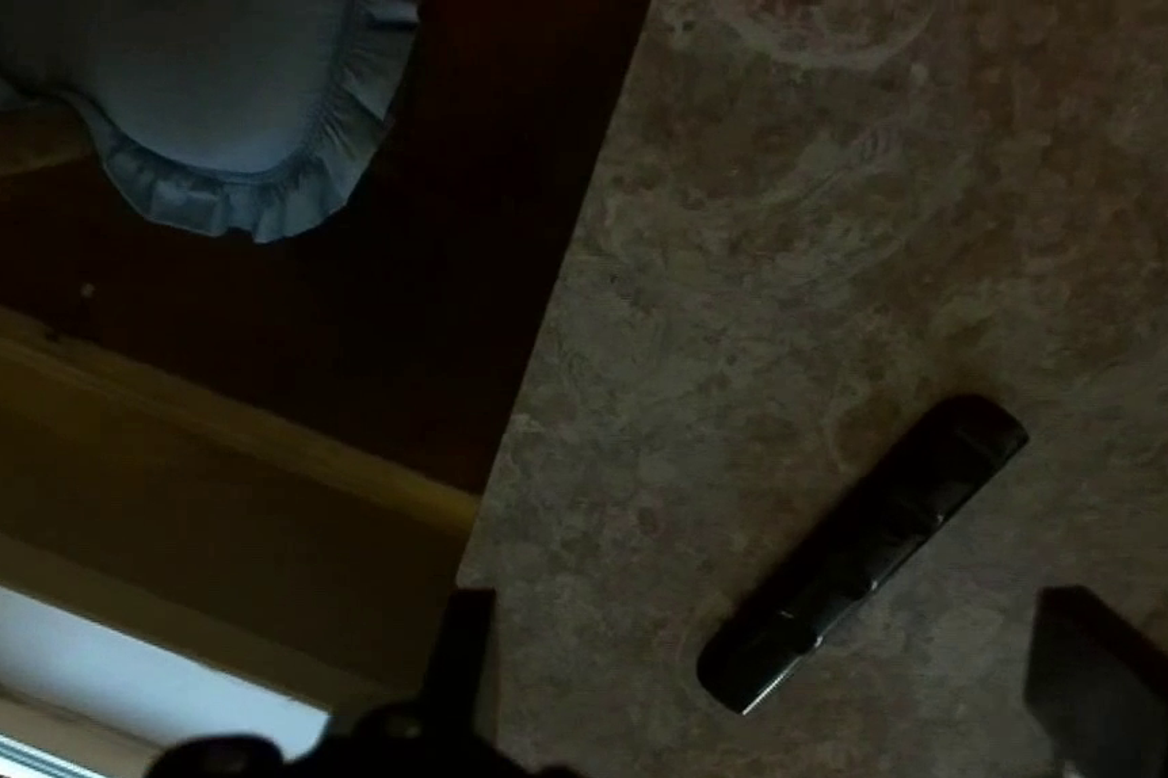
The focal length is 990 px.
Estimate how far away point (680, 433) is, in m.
0.541
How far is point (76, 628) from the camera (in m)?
0.716
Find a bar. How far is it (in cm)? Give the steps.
Pixel: (862, 556)
Endpoints: (707, 691), (999, 406)
Span in pixels = sqrt((999 - 707)^2 + (691 - 406)^2) = 408 px
Actual span ≈ 22.4 cm
Distance = focal length * actual span / span in pixels = 990 * 22.4 / 408 = 54.4 cm
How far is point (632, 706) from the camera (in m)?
0.616
